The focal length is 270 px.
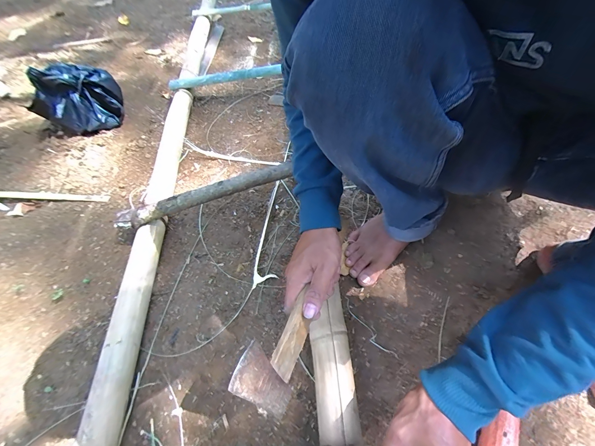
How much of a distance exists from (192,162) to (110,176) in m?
0.192

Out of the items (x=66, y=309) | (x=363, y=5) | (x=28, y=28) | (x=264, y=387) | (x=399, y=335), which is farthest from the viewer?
(x=28, y=28)

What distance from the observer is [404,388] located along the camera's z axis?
1.286 feet

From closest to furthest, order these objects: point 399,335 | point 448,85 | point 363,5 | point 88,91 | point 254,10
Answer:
point 363,5, point 448,85, point 399,335, point 88,91, point 254,10

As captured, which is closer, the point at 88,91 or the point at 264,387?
the point at 264,387

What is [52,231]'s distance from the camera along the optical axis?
1.890ft

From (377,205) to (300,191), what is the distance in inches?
10.20

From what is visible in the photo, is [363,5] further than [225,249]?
No

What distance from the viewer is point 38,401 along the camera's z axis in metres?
0.410

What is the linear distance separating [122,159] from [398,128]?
714 mm

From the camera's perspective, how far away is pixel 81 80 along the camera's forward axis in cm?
67.5

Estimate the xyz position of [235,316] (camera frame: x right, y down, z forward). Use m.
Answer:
(-0.106, 0.159, 0.466)

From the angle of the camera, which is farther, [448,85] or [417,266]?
[417,266]

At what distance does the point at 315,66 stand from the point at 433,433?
1.034 ft

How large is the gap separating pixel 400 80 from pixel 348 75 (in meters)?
0.032

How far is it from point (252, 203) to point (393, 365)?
1.311 ft

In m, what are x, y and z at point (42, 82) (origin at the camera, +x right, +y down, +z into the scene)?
(-0.595, -0.328, 0.639)

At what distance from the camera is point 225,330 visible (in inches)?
17.82

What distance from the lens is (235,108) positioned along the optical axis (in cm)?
81.6

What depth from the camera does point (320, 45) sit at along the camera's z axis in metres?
0.177

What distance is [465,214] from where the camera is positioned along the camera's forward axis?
54.3 cm

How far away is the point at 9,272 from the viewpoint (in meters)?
0.528

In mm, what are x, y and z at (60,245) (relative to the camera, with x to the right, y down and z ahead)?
(-481, 46, 553)
